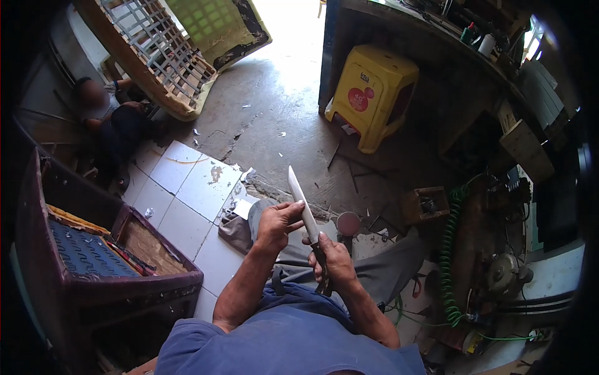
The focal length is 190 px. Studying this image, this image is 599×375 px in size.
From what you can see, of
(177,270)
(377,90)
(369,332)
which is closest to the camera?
(369,332)

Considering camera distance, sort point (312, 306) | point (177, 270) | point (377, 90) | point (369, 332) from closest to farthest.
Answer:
1. point (369, 332)
2. point (312, 306)
3. point (377, 90)
4. point (177, 270)

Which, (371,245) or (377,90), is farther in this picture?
(371,245)

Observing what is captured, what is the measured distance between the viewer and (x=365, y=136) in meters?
0.874

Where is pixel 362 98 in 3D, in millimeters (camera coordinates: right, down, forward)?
(292, -419, 750)

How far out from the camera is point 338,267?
33.6 cm

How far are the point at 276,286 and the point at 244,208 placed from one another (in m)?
0.480

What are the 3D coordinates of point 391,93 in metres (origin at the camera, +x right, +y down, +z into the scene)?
(0.372, -0.392, 0.620)

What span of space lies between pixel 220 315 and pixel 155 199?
0.861m

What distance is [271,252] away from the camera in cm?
36.7

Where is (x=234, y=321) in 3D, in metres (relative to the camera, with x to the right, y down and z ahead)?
(-0.134, 0.277, 0.324)

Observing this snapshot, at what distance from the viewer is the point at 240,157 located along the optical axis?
96.2 cm

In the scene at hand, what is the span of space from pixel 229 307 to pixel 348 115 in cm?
92.3

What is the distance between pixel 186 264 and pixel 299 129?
0.909 m

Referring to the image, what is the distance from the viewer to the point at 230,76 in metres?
1.242

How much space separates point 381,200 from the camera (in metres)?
0.897

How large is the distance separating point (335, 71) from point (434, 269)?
112.1cm

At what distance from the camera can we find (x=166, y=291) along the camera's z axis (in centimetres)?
44.7

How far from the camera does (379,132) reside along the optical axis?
827mm

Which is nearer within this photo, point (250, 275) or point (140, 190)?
point (250, 275)

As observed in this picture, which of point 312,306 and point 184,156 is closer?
point 312,306

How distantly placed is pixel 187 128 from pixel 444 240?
1.597m

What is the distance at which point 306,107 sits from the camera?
1.078 metres
